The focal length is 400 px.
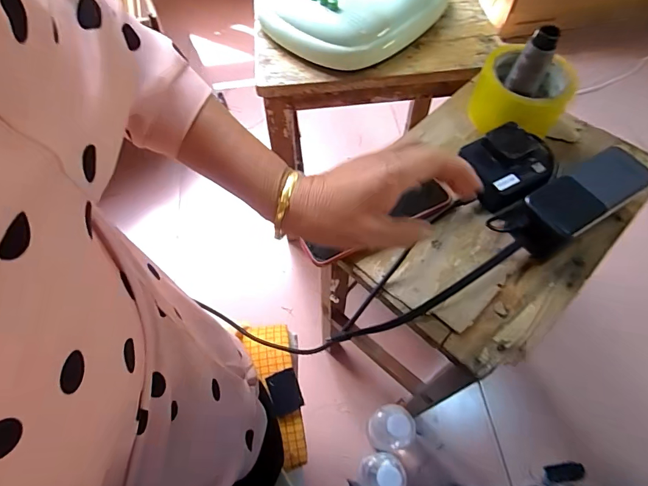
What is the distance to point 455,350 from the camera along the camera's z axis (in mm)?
359

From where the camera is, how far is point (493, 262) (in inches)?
15.13

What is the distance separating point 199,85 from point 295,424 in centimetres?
41.2

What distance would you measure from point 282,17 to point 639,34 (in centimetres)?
120.9

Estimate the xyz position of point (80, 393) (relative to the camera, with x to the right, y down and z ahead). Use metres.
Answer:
(-0.112, 0.069, 0.178)

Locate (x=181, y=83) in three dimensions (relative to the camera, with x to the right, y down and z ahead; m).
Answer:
(-0.099, -0.110, 0.270)

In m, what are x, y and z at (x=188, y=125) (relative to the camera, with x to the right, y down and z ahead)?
(-0.095, -0.082, 0.274)

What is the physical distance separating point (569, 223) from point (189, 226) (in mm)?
932

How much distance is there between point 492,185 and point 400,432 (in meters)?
0.358

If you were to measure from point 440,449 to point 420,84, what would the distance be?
0.609 metres

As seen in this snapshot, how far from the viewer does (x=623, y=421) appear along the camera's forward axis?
71.5 centimetres

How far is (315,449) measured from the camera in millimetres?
723

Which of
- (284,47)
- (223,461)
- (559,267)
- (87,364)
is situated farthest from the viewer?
(284,47)

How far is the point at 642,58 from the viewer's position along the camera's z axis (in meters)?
1.192

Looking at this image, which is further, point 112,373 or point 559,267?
point 559,267

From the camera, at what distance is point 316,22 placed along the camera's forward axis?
54.8 centimetres

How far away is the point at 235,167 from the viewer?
28.5 cm

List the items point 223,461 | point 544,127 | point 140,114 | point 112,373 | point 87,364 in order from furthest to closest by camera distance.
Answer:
point 544,127 → point 223,461 → point 140,114 → point 112,373 → point 87,364

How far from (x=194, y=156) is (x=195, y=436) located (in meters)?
0.232

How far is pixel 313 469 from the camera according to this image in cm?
70.6

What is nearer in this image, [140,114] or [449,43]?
[140,114]

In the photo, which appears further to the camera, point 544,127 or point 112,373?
point 544,127

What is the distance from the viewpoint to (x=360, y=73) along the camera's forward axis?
1.826 ft
